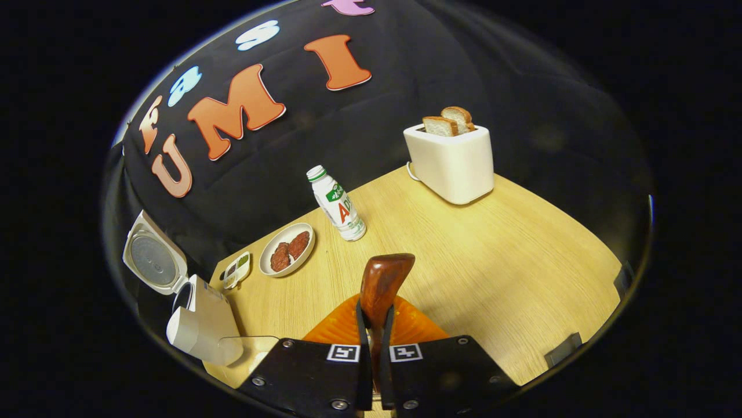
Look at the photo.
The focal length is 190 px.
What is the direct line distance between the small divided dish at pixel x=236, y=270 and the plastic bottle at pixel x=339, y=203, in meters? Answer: 0.521 m
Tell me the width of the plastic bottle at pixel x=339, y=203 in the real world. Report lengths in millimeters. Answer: 61 mm
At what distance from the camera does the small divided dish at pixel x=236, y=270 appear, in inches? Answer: 19.8 in
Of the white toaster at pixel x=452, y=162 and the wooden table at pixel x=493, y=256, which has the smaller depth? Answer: the wooden table
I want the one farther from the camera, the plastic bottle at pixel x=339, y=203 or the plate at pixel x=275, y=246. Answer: the plate
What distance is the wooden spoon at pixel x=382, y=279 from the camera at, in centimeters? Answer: 10.5 cm
